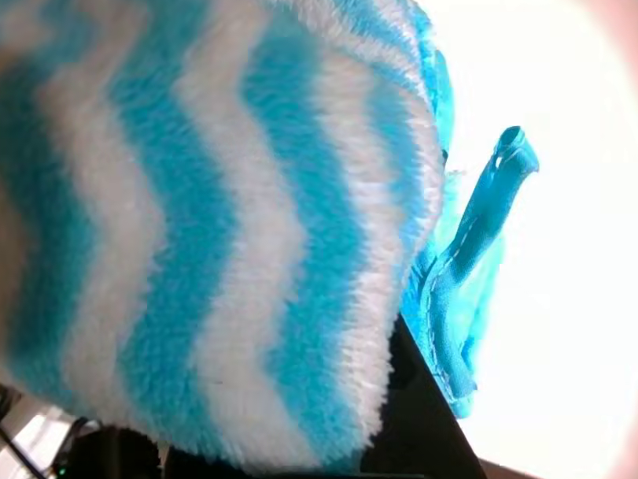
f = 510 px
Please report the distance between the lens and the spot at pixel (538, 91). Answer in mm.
approx. 533 millimeters

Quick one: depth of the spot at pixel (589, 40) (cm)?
approx. 56.2 centimeters

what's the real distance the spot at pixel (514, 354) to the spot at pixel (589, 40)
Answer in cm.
approx. 32.9 centimeters

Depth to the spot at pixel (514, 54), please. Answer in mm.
approx. 511 millimeters

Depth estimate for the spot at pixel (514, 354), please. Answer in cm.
approx. 56.1 centimeters

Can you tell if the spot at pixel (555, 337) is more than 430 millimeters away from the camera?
yes

